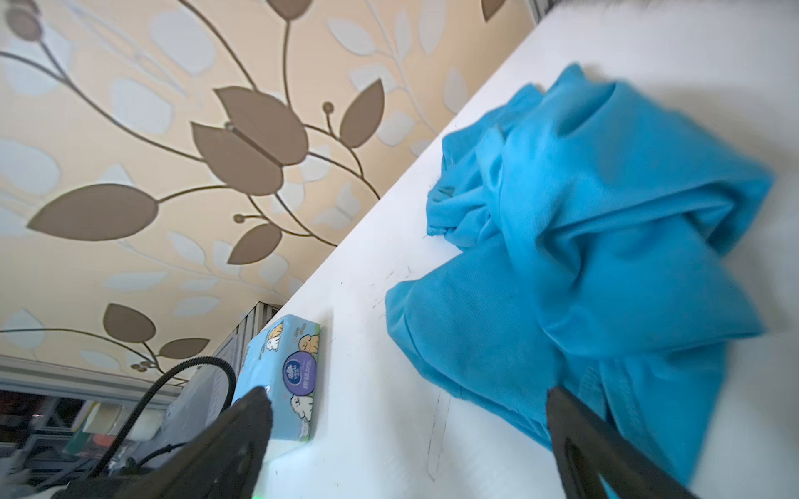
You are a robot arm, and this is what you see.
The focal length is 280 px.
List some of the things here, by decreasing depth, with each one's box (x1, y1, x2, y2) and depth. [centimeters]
- blue tissue pack: [233, 315, 320, 461]; 34.2 cm
- blue cloth: [386, 66, 772, 484]; 17.4 cm

